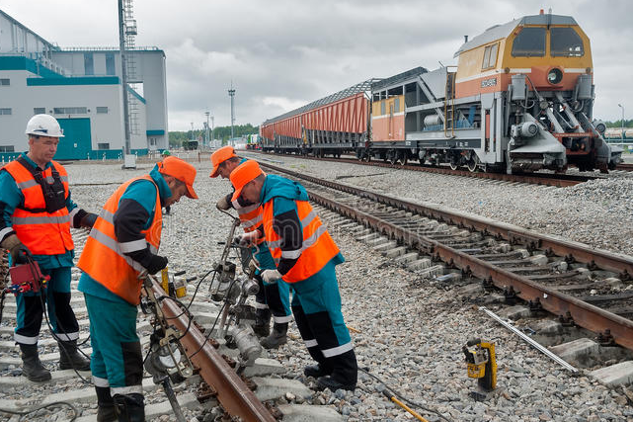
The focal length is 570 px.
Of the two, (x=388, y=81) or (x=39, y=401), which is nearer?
(x=39, y=401)

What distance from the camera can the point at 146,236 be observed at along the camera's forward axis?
137 inches

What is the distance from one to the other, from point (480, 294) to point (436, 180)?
1086cm

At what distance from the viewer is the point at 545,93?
1516cm

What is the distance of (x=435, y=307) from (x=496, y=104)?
33.7 ft

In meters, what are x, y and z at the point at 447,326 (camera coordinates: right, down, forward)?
(1.25, 1.10, 5.45)

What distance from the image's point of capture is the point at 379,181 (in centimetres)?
1807

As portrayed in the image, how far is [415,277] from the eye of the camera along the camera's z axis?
707 centimetres

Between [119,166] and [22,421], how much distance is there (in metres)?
34.8

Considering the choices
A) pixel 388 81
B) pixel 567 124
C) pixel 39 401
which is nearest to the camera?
pixel 39 401

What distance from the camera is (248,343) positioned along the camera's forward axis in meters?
4.03

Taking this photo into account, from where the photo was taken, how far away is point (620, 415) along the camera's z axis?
3.68 m

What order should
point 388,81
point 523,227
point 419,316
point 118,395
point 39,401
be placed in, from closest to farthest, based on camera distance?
1. point 118,395
2. point 39,401
3. point 419,316
4. point 523,227
5. point 388,81

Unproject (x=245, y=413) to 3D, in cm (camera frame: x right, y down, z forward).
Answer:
(-43, 123, 343)

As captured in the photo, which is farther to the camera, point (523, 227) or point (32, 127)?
point (523, 227)

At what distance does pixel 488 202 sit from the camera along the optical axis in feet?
39.4

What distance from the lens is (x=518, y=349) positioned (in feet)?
15.8

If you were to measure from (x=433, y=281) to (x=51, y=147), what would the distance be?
444 centimetres

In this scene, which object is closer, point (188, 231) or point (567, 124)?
point (188, 231)

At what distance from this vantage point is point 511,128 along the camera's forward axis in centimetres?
1483

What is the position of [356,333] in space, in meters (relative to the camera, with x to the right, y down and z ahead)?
(0.37, 1.17, 5.42)

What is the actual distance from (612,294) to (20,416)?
5344 millimetres

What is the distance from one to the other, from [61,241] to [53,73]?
66388 millimetres
